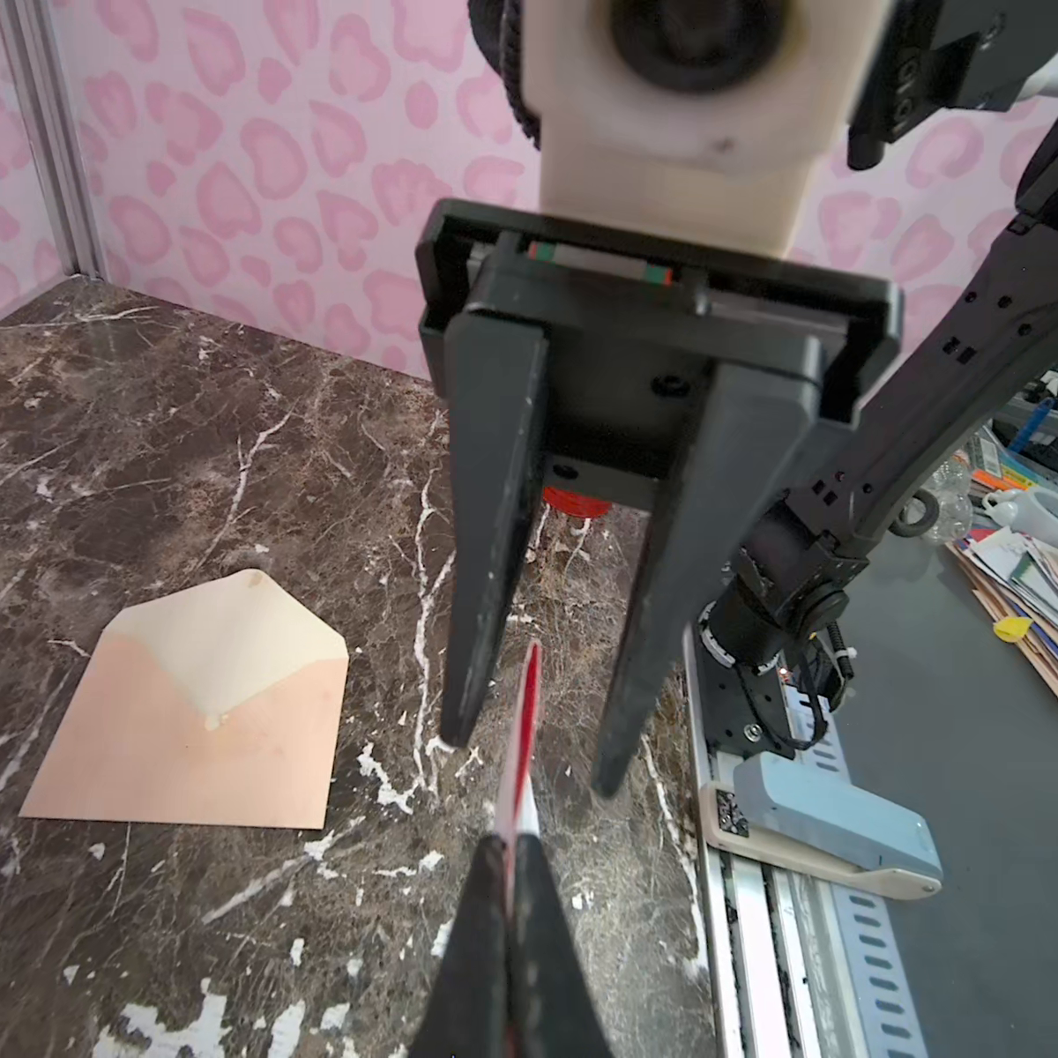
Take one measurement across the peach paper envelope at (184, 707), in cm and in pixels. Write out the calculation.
Actual size ≈ 15.4 cm
Edges: (179, 823), (190, 588)
Size in the image = √((190 - 179)² + (823 - 588)²) = 235 px
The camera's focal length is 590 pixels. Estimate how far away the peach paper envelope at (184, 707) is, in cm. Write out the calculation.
Distance = focal length × actual size / size in the image = 590 × 15.4 / 235 = 38.7 cm
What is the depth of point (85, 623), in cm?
40.4
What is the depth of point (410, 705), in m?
0.421
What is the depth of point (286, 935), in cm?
31.7
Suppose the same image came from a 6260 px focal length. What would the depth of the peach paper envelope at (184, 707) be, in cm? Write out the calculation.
Distance = focal length × actual size / size in the image = 6260 × 15.4 / 235 = 410.2 cm
